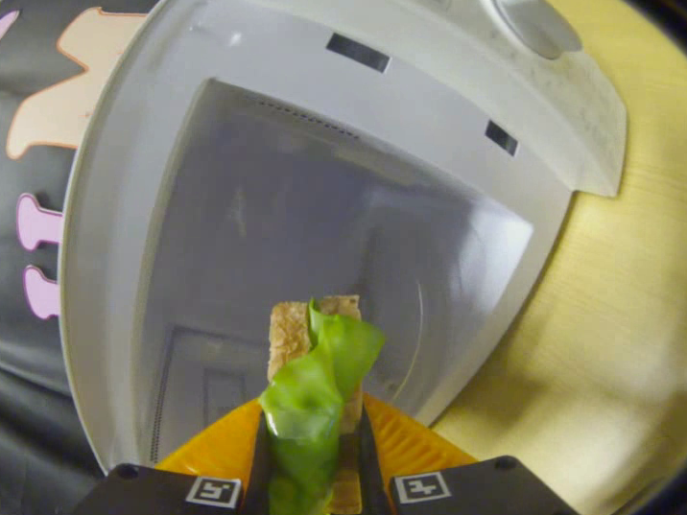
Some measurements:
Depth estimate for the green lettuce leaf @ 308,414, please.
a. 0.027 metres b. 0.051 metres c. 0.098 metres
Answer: c.
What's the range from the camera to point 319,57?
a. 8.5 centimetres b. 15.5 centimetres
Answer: a.
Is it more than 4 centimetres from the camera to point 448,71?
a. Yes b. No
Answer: a.
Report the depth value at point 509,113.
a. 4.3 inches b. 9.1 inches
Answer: a.
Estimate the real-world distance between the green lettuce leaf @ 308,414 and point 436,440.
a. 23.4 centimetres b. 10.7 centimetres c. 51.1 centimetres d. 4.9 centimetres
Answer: d.
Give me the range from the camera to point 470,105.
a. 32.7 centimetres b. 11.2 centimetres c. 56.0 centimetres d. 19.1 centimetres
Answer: b.
